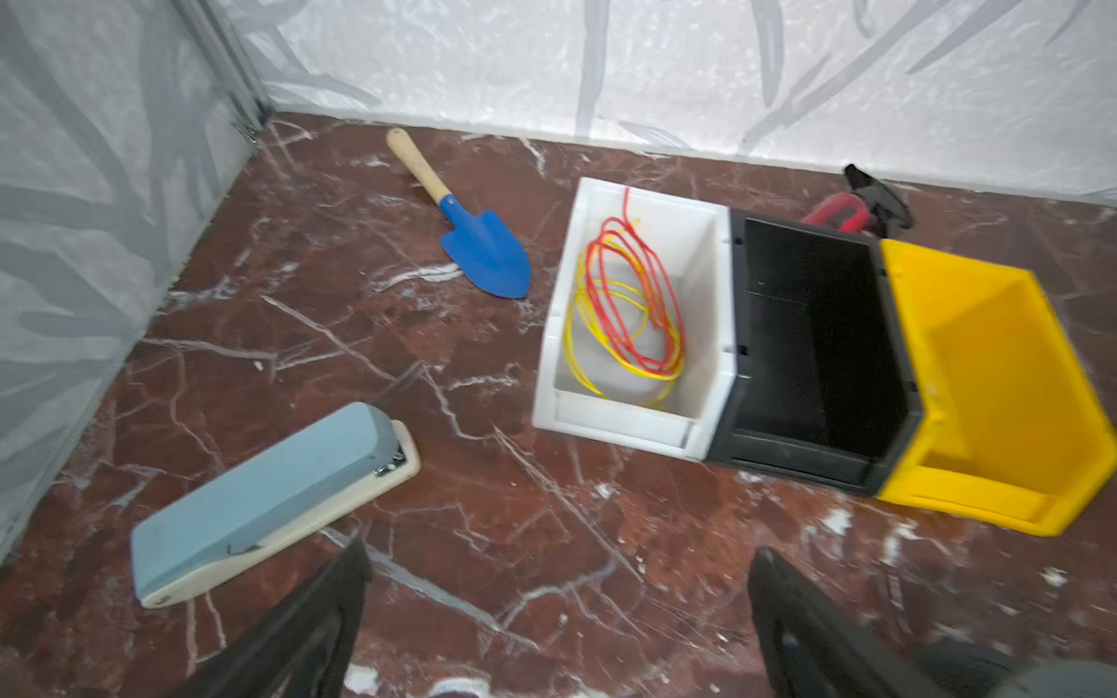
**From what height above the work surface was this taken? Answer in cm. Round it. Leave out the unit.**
29

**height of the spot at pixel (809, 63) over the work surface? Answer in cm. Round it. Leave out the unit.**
8

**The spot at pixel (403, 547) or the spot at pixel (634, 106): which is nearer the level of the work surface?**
spot at pixel (403, 547)

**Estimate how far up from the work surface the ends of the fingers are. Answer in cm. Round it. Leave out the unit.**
19

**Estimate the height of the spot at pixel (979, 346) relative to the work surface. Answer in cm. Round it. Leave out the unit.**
3

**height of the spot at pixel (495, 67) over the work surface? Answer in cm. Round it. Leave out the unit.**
5

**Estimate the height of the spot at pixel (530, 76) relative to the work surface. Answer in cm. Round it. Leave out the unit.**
4

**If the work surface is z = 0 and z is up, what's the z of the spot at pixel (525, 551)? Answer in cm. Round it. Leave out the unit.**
0

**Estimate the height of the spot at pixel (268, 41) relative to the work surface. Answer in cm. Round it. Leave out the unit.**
5

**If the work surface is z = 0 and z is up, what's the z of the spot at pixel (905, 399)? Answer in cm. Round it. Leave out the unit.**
8

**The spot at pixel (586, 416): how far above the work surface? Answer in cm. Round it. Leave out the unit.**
4

